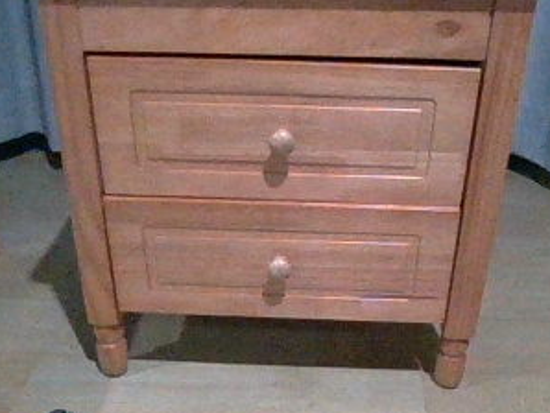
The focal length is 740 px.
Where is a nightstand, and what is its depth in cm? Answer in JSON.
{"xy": [286, 102], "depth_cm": 69.0}
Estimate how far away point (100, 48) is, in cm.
66.0
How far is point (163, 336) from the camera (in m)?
0.986
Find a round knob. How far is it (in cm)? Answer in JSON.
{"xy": [281, 141], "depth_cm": 70.2}
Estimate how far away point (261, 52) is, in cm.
66.2
